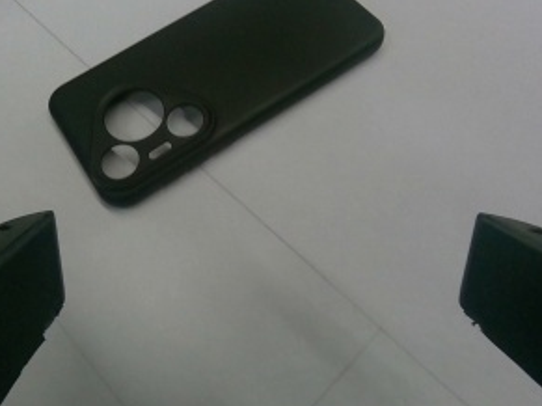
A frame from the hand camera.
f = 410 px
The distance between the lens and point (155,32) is 20.8 cm.
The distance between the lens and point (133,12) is 22.7 cm.
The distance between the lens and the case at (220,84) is 19.7 cm.
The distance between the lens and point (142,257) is 17.3 cm.
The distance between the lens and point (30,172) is 18.7 cm.
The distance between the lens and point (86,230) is 17.7 cm.
